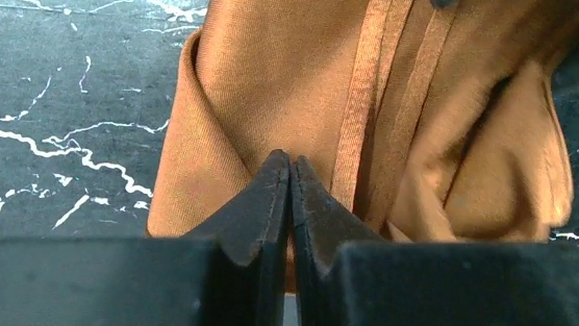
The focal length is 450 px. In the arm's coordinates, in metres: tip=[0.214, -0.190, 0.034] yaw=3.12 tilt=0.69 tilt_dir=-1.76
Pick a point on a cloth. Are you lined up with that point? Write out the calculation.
Cloth: pixel (383, 84)
Where the gripper would land if lowered vertically: (279, 143)
Gap right in the picture ≈ 0.036 m
Gap up in the picture ≈ 0.024 m
Picture right, in the arm's axes = (cos(yaw), sin(yaw)) = (cos(3.12), sin(3.12)) = (-1.000, 0.022)
Picture up, in the arm's axes = (-sin(yaw), cos(yaw)) = (-0.022, -1.000)
Move = gap right · picture right + gap up · picture up = 0.036 · (-1.000, 0.022) + 0.024 · (-0.022, -1.000) = (-0.037, -0.023) m
Goal = tip + move = (0.214, -0.190) + (-0.037, -0.023) = (0.177, -0.213) m
Distance to move = √((-0.037)² + (-0.023)²) = 0.044 m
Lined up (within 0.02 m)? 0.044 ≥ 0.02, so no
